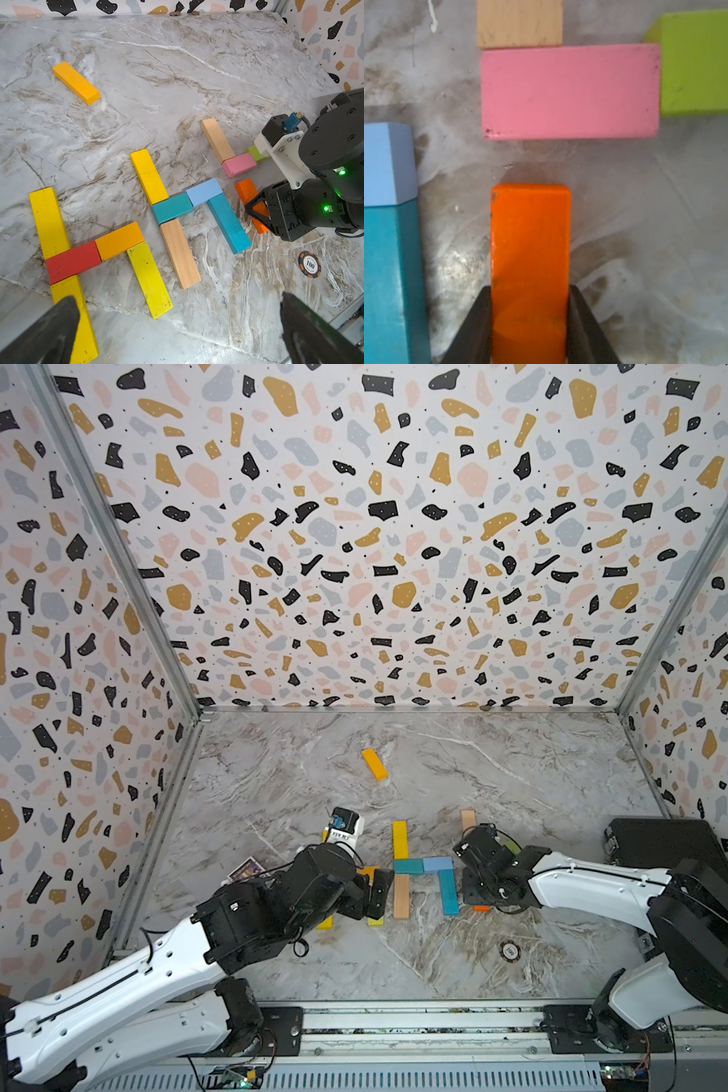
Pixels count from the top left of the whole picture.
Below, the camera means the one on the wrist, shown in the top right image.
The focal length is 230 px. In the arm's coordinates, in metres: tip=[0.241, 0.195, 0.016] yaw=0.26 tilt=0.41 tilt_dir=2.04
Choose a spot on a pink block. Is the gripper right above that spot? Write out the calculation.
Pink block: pixel (570, 91)
Spot straight below the gripper: (531, 298)
Error right in the picture: about 0.013 m
Error up in the picture: about 0.076 m
Picture right, in the arm's axes = (cos(yaw), sin(yaw)) = (cos(0.26), sin(0.26)) = (0.966, 0.257)
Picture up, in the arm's axes = (-sin(yaw), cos(yaw)) = (-0.257, 0.966)
Move = error right * picture right + error up * picture up = 0.013 * (0.966, 0.257) + 0.076 * (-0.257, 0.966) = (-0.007, 0.077) m
Goal = tip + move = (0.241, 0.195) + (-0.007, 0.077) = (0.234, 0.272) m
Distance to move = sqrt((-0.007)^2 + 0.077^2) = 0.077 m
Lined up (within 0.02 m)? 0.077 >= 0.02, so no
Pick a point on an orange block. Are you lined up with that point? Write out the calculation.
Orange block: pixel (530, 248)
Spot straight below the gripper: (531, 298)
Error right in the picture: about 0.001 m
Error up in the picture: about 0.026 m
Picture right, in the arm's axes = (cos(yaw), sin(yaw)) = (cos(0.26), sin(0.26)) = (0.966, 0.257)
Picture up, in the arm's axes = (-sin(yaw), cos(yaw)) = (-0.257, 0.966)
Move = error right * picture right + error up * picture up = 0.001 * (0.966, 0.257) + 0.026 * (-0.257, 0.966) = (-0.006, 0.025) m
Goal = tip + move = (0.241, 0.195) + (-0.006, 0.025) = (0.235, 0.220) m
Distance to move = sqrt((-0.006)^2 + 0.025^2) = 0.026 m
Lined up (within 0.02 m)? 0.026 >= 0.02, so no
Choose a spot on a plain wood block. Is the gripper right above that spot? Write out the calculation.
Plain wood block: pixel (519, 5)
Spot straight below the gripper: (531, 298)
Error right in the picture: about -0.004 m
Error up in the picture: about 0.102 m
Picture right, in the arm's axes = (cos(yaw), sin(yaw)) = (cos(0.26), sin(0.26)) = (0.966, 0.257)
Picture up, in the arm's axes = (-sin(yaw), cos(yaw)) = (-0.257, 0.966)
Move = error right * picture right + error up * picture up = -0.004 * (0.966, 0.257) + 0.102 * (-0.257, 0.966) = (-0.030, 0.098) m
Goal = tip + move = (0.241, 0.195) + (-0.030, 0.098) = (0.211, 0.293) m
Distance to move = sqrt((-0.030)^2 + 0.098^2) = 0.102 m
Lined up (within 0.02 m)? 0.102 >= 0.02, so no
